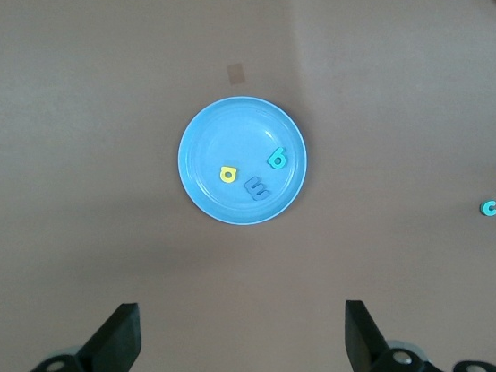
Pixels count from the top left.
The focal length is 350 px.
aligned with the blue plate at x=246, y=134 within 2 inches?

No.

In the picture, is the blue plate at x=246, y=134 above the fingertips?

Yes.

